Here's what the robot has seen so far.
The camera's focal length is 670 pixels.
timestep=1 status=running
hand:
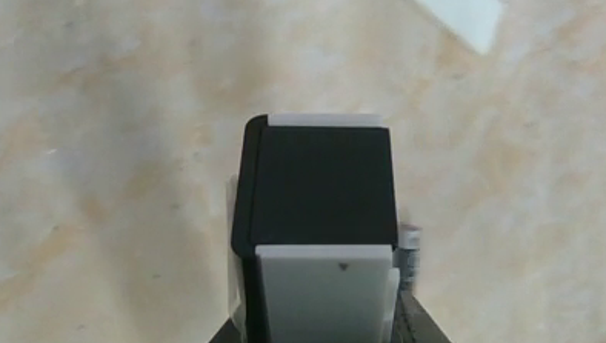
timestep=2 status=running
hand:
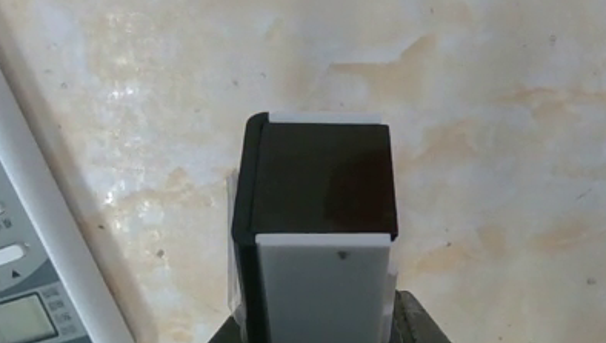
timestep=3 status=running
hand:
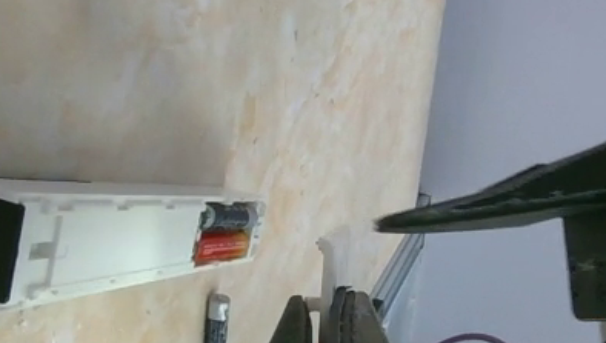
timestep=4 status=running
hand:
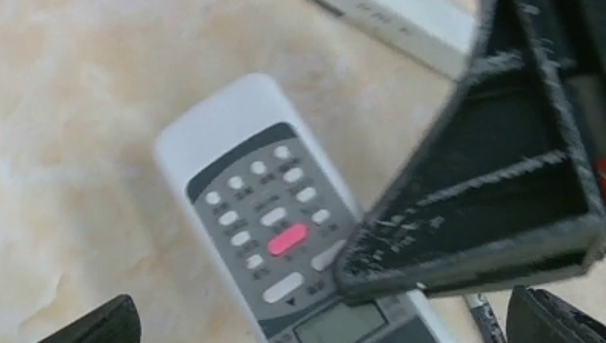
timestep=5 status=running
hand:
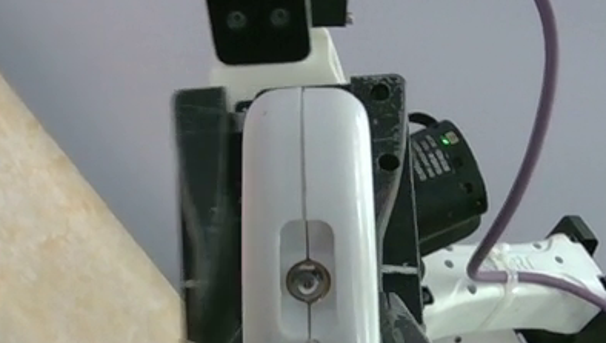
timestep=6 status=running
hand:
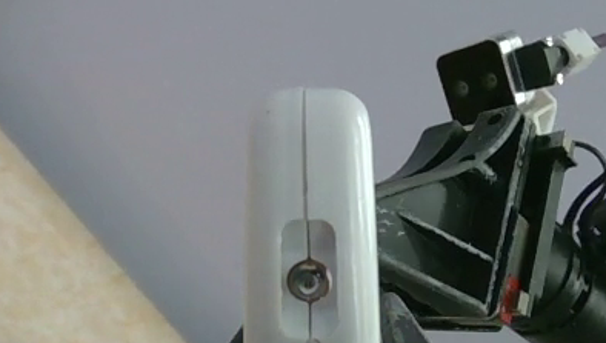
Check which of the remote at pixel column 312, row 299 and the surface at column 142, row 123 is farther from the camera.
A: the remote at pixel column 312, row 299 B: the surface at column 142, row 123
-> B
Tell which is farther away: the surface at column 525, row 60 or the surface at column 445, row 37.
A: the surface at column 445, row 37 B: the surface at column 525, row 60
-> A
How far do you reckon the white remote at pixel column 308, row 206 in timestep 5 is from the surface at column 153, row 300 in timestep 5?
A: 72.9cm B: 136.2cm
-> A
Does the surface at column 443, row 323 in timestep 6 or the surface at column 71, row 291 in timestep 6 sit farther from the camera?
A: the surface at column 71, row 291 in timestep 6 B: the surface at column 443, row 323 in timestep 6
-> A
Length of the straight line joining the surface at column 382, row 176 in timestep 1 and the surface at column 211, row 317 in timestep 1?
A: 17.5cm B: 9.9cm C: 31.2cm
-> A
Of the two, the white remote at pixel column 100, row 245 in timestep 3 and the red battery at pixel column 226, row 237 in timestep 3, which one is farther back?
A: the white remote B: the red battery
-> B
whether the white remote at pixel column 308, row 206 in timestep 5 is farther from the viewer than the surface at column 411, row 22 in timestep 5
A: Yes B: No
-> B
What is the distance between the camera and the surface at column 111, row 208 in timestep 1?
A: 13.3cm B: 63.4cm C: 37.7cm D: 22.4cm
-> D
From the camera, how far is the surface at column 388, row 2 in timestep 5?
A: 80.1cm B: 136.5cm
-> A
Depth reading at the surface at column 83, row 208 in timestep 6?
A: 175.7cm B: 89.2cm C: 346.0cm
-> B
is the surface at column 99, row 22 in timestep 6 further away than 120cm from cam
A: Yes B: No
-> B
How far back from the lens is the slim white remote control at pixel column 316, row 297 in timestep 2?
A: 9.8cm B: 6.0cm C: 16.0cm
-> A
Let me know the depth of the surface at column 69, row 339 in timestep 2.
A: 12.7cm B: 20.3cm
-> B
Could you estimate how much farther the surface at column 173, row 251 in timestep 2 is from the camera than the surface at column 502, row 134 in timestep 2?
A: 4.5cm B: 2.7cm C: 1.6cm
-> B
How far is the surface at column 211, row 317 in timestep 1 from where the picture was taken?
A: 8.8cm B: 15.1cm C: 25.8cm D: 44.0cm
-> C
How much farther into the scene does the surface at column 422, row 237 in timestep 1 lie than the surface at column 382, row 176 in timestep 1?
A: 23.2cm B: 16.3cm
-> A
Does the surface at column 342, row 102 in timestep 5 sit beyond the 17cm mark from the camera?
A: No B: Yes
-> A
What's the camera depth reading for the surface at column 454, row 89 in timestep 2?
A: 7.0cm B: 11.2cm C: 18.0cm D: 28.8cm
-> C
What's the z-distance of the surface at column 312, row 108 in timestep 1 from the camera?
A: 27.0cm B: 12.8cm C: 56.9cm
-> A
